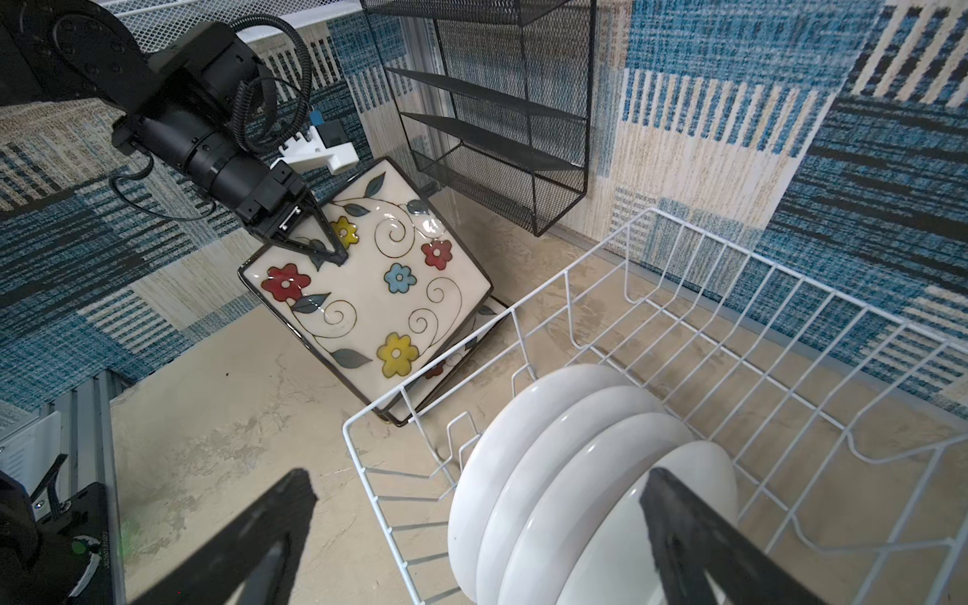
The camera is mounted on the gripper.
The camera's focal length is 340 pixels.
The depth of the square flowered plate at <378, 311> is 41 centimeters.
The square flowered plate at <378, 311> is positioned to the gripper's left.
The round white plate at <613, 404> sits 23 centimeters from the camera.
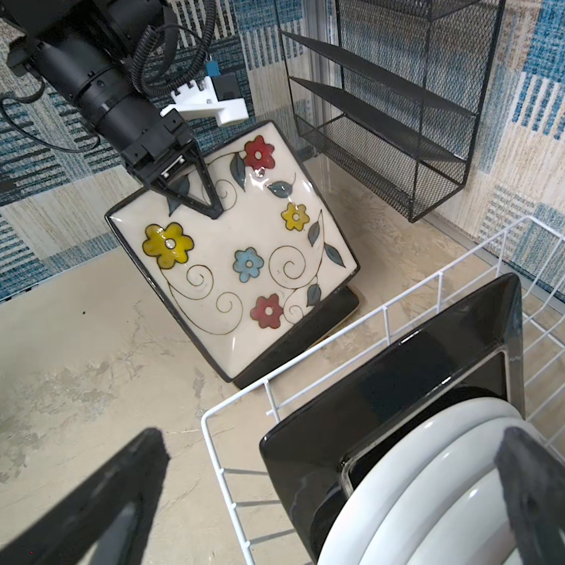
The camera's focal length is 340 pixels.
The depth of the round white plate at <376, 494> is 20 centimeters.
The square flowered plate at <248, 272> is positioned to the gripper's left.
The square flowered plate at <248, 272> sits 41 centimeters from the camera.
